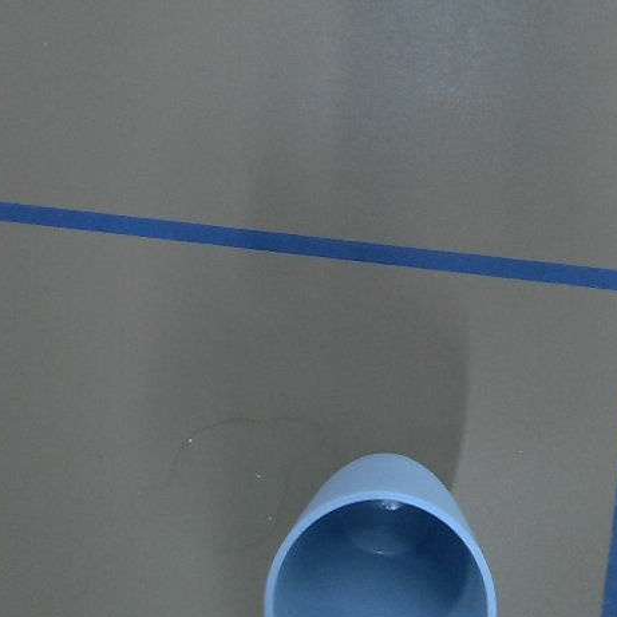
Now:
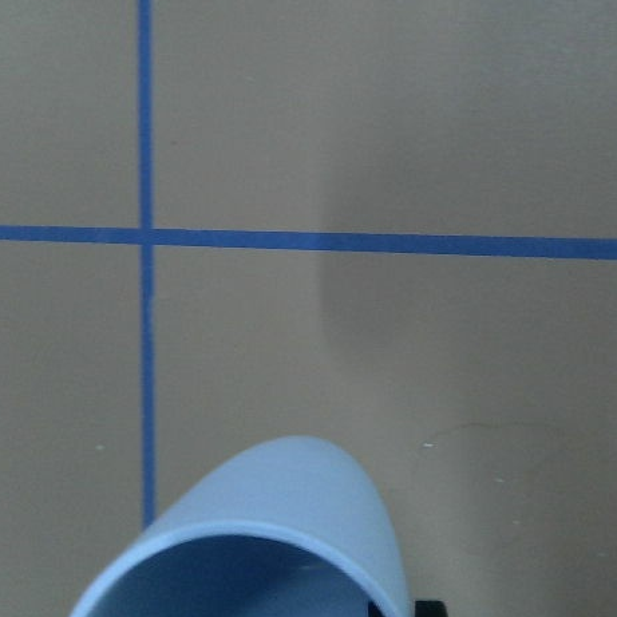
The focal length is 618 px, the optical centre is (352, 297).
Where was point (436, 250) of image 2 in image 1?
[81, 227]
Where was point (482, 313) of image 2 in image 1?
[123, 297]
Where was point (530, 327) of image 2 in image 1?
[170, 314]
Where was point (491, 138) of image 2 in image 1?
[147, 117]
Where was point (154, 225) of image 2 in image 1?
out of view
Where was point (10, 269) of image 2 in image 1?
out of view
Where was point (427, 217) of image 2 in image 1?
[74, 190]
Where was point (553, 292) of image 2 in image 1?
[195, 279]
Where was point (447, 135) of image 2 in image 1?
[102, 107]
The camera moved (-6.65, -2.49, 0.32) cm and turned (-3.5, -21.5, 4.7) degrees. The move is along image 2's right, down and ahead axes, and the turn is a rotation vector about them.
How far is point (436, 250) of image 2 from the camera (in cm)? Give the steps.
In image 1: (81, 227)
Lens distortion: small
Without the rotation = (81, 227) rotated by (3.5, 21.5, -4.7) degrees = (322, 207)
Disparity in x = 322 - 436 = -114 px
Pixels from centre = 322 - 352 = -30 px
Depth = (focal length * move right - pixels from centre * move ahead) / disparity = (618 * (-6.65) - (-30) * 0.32) / (-114) = (-4109.7 - (-9.6)) / (-114) = -4100.1 / (-114) = 36.0 cm
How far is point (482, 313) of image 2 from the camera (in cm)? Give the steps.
In image 1: (123, 297)
Lens distortion: small
Without the rotation = (123, 297) rotated by (3.5, 21.5, -4.7) degrees = (364, 268)
Disparity in x = 364 - 482 = -118 px
Pixels from centre = 364 - 352 = 12 px
Depth = (focal length * move right - pixels from centre * move ahead) / disparity = (618 * (-6.65) - 12 * 0.32) / (-118) = (-4109.7 - 3.84) / (-118) = -4113.54 / (-118) = 34.9 cm
